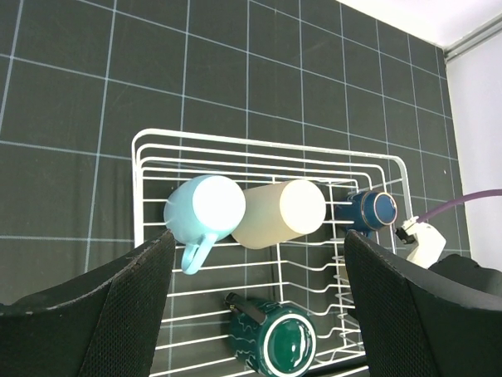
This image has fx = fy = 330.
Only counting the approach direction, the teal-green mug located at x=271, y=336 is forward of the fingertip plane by 3.3 cm.
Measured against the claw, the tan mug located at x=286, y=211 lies right.
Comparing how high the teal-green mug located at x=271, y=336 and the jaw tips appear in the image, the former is lower.
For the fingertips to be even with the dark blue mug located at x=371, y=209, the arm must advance 21.1 cm.
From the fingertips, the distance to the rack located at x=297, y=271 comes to 38.3 cm.
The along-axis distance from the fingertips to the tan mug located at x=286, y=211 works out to 13.1 cm.
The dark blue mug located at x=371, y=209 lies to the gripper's right.
